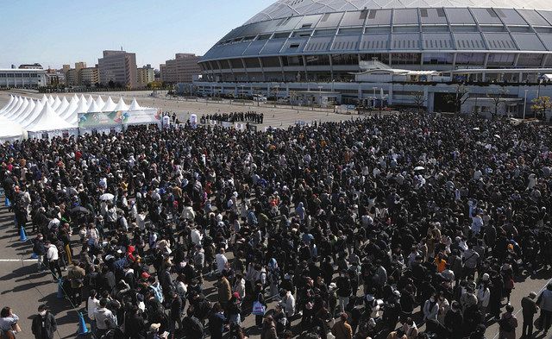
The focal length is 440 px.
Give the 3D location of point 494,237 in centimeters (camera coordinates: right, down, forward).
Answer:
(622, 194, 1263)

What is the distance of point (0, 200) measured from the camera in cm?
2036

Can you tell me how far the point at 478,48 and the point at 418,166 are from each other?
217 ft

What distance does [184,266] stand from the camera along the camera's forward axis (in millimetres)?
10633

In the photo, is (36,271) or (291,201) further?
(291,201)

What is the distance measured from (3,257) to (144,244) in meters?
4.70

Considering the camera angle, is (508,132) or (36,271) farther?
(508,132)

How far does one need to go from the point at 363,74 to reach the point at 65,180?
202 feet

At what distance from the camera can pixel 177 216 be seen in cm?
1611

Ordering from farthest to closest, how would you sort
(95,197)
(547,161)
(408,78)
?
(408,78) → (547,161) → (95,197)

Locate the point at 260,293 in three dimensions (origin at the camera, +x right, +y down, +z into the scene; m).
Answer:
(-0.33, 2.69, 9.61)

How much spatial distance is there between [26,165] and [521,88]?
54167mm

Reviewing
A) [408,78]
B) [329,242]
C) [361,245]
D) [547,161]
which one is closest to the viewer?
[329,242]

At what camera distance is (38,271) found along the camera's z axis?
1301cm

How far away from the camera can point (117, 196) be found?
58.3ft

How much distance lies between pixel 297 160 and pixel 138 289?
46.2ft

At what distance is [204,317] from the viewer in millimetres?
9211

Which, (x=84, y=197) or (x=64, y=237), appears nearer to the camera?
(x=64, y=237)

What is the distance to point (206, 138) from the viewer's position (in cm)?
2984

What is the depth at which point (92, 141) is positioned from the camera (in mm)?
29625

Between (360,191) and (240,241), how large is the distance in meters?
6.87

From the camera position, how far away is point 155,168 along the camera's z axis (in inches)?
807

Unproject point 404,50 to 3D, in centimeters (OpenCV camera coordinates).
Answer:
(2290, -2114, 7894)
